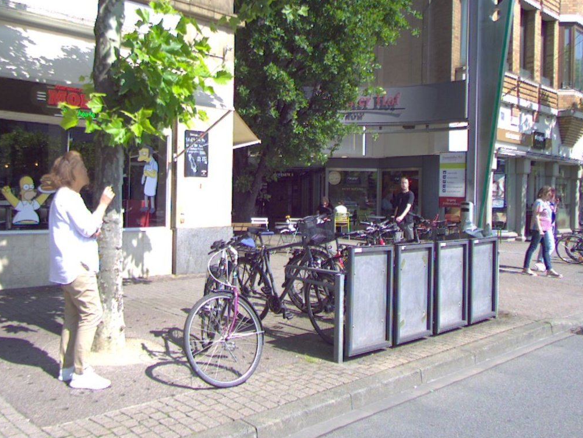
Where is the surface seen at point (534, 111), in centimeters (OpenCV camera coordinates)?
(786, -343, 2024)

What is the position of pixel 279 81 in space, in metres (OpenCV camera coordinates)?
(-0.28, -2.74, 12.01)

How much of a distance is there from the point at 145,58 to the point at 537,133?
1818cm

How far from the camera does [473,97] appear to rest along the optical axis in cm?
1724

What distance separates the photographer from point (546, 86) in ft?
67.2

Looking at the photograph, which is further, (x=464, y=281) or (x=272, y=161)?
(x=272, y=161)

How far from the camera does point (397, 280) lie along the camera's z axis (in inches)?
226

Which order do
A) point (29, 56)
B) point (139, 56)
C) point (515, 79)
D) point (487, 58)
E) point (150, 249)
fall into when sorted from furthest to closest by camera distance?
point (515, 79) → point (487, 58) → point (150, 249) → point (29, 56) → point (139, 56)

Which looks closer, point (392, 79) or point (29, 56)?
point (29, 56)

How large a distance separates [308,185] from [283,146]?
1378 cm

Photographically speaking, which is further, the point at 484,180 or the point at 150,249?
the point at 484,180

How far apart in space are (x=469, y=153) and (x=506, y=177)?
7.85 feet

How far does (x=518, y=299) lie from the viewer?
9302 mm

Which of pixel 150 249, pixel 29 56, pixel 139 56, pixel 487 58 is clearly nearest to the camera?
pixel 139 56

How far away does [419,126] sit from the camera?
62.4ft

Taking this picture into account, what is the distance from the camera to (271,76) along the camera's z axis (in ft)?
40.3

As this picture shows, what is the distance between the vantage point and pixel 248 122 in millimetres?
12952

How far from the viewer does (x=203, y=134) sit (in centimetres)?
958

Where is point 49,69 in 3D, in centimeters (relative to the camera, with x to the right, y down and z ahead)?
(-290, -173, 658)

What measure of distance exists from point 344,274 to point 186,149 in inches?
185

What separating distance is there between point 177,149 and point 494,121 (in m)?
10.3

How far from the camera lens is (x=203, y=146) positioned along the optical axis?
377 inches

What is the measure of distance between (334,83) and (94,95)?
888 cm
